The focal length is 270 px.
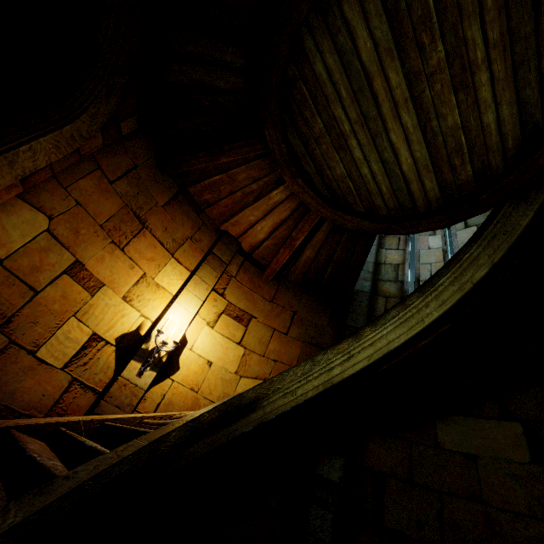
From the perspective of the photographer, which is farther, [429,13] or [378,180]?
[378,180]

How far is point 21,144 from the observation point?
10.3 ft

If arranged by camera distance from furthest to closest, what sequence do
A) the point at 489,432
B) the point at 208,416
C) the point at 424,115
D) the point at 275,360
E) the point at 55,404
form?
the point at 275,360, the point at 489,432, the point at 55,404, the point at 424,115, the point at 208,416

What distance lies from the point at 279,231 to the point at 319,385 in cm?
369

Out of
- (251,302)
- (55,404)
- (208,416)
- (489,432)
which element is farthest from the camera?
(251,302)

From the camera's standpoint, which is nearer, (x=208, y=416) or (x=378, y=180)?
(x=208, y=416)

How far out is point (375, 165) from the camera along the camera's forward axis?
4.07 metres

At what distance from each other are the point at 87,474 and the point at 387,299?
6.48m

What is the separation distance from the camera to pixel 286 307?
6551 millimetres

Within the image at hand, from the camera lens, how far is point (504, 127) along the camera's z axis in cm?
326

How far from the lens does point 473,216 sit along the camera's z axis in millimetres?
3906

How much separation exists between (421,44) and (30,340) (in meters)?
5.95

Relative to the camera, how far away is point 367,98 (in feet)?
11.5

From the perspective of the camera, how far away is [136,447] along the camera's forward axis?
79.7 inches

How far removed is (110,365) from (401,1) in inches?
234

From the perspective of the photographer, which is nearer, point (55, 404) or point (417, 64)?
point (417, 64)

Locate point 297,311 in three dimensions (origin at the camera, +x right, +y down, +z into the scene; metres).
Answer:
(0.60, 0.95, 6.55)

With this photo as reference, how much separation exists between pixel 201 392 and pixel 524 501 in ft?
15.8

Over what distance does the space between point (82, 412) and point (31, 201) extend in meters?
2.98

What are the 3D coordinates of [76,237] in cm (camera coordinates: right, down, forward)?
(-295, -52, 410)

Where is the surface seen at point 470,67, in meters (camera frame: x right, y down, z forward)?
(2.19, -2.26, 3.00)

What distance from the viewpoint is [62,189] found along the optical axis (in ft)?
12.8

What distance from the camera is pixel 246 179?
5.36 metres
